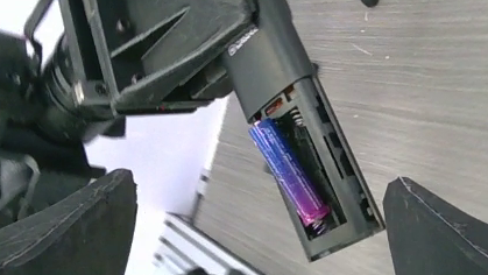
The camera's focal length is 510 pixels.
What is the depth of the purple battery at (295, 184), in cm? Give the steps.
True size ≈ 4.4 cm
Opposite edges: (257, 123), (320, 223)
Size in the image = √((320 - 257)² + (223 - 123)²) = 118 px
Depth = focal length · true size / size in the image = 510 · 4.4 / 118 = 19.0 cm
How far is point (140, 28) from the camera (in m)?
0.243
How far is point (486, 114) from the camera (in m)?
0.445
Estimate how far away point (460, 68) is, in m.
0.475
